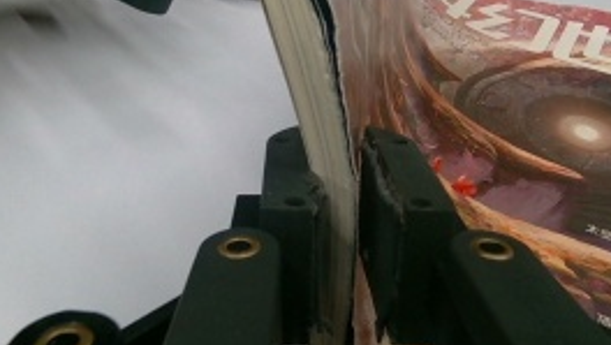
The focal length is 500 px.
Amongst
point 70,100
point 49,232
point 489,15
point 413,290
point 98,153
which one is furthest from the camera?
point 489,15

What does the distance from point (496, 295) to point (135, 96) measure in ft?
0.629

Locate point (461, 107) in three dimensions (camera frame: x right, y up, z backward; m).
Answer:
(0.064, 0.027, -0.208)

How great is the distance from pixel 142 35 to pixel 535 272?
0.770ft

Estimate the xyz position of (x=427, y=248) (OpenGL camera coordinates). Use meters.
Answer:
(0.019, -0.012, -0.078)

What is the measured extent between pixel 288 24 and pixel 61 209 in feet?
0.427

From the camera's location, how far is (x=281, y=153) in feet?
0.315

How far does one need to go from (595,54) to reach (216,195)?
189 mm

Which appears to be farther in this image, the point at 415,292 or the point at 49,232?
the point at 49,232

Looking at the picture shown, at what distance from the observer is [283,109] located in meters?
0.216

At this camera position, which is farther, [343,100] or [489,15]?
[489,15]

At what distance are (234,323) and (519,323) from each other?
1.29 inches

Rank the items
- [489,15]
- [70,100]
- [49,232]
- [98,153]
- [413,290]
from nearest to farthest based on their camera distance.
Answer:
1. [413,290]
2. [49,232]
3. [98,153]
4. [70,100]
5. [489,15]

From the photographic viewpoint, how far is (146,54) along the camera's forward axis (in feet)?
0.796

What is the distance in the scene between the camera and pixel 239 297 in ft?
0.207

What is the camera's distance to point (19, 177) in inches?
7.26

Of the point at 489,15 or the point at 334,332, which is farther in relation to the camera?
the point at 489,15

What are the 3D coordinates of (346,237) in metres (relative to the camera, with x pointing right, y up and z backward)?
(0.007, -0.011, -0.088)

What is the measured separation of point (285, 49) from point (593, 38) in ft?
0.735

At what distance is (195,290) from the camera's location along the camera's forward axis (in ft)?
0.211

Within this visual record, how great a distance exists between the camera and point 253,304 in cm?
6.2

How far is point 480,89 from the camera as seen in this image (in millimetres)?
217

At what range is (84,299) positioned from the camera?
0.151 meters
